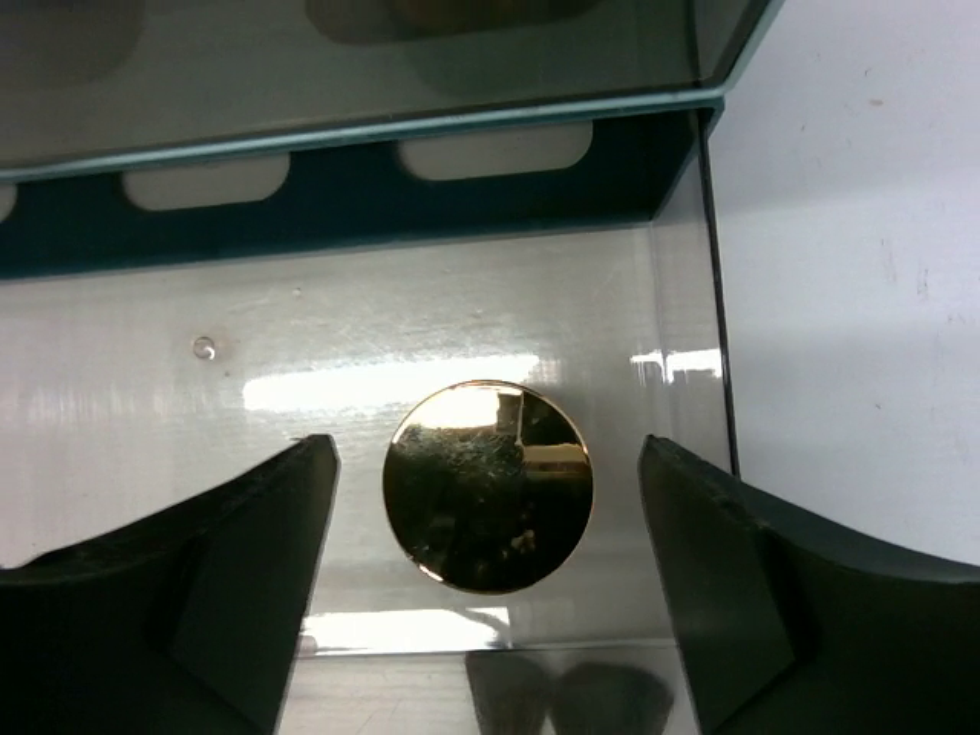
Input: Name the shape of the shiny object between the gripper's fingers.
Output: Round, like a disc
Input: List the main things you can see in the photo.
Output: Shiny gold object, clear compartment, teal frame, black gripper fingers, white surface
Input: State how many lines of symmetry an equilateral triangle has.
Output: An equilateral triangle has three lines of symmetry.
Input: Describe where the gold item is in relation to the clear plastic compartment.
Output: The gold item is inside the clear plastic compartment.
Input: Check whether the width of the gold jar near (487, 486) is under 0.03 m. Return a boolean.
Output: false
Input: I'd like the distance from the camera to the open drawer near (153, 383).
Output: 0.222 m
